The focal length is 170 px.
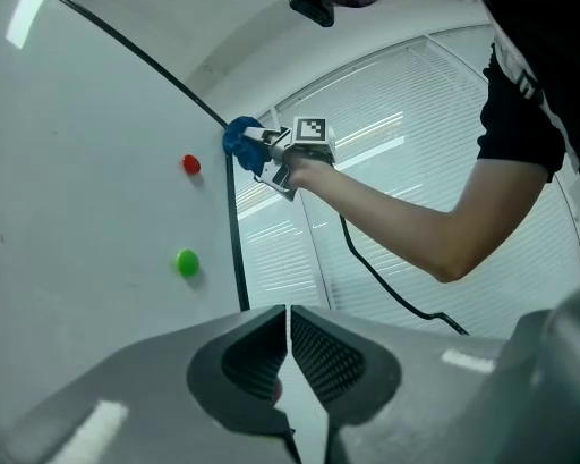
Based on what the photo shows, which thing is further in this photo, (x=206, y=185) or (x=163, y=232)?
(x=206, y=185)

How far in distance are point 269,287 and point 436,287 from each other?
26.63 inches

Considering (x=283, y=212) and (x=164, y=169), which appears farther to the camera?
(x=283, y=212)

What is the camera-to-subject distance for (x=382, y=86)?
2.049ft

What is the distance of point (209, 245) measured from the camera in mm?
222

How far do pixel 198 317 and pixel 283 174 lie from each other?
264 millimetres

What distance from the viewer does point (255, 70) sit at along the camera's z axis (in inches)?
44.59

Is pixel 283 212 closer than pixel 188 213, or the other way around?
pixel 188 213

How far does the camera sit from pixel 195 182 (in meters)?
0.227

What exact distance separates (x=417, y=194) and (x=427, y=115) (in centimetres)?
38.3

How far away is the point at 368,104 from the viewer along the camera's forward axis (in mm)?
656

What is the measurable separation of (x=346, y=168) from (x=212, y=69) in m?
1.860

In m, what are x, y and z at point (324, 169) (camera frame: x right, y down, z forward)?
(0.062, -0.110, 0.286)

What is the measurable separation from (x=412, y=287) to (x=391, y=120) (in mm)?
684

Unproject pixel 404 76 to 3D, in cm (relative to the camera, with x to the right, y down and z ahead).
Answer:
(59.2, -77.0, 56.6)

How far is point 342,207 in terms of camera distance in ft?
0.924

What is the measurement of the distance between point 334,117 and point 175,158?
0.815 metres

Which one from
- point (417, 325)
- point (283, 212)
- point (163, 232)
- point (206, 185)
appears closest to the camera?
point (163, 232)

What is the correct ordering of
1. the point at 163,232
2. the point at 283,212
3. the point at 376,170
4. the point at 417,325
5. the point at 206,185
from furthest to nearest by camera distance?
the point at 283,212
the point at 376,170
the point at 417,325
the point at 206,185
the point at 163,232

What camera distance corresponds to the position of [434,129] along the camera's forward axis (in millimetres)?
508

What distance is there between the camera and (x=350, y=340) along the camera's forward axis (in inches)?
2.48

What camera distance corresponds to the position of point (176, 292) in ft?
0.514

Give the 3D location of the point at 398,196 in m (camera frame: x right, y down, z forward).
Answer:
(0.404, -0.125, 0.569)
